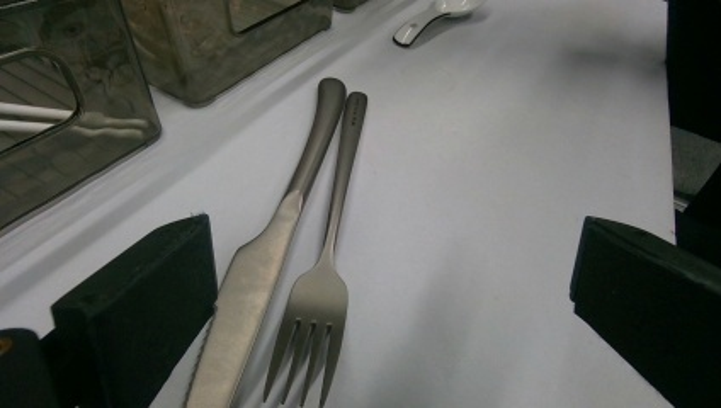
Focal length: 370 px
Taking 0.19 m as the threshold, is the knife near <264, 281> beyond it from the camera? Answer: No
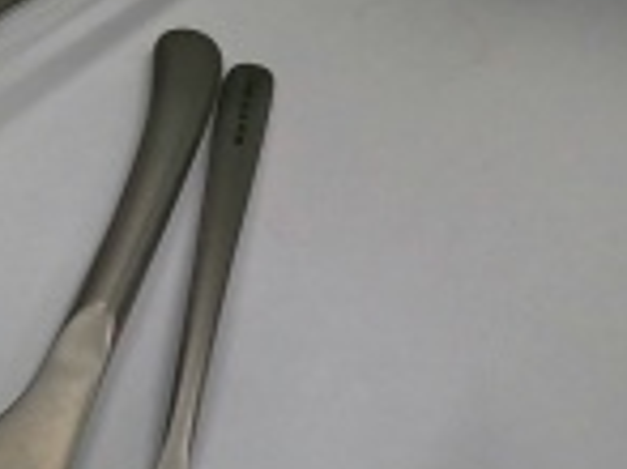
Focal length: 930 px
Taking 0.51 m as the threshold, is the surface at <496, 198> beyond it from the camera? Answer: No
